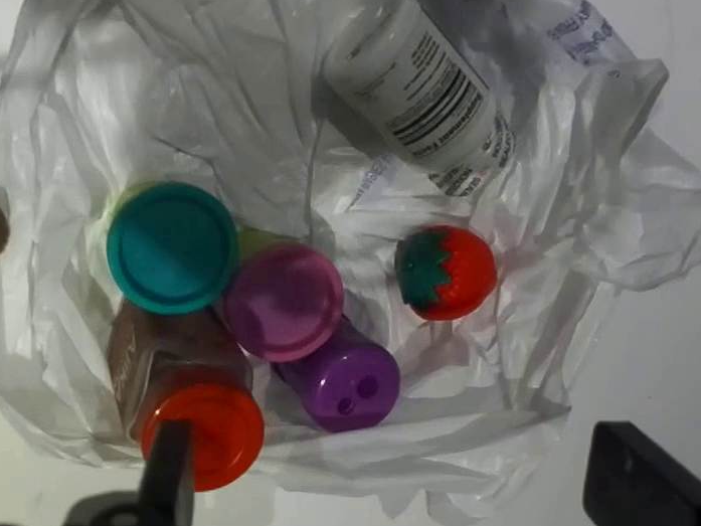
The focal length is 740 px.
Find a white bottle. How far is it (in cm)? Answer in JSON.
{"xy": [396, 69], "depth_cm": 28.8}
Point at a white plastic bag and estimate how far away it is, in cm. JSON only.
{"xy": [164, 86], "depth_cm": 30.7}
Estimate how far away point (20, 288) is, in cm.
29.4
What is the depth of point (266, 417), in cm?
36.7
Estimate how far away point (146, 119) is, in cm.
30.9
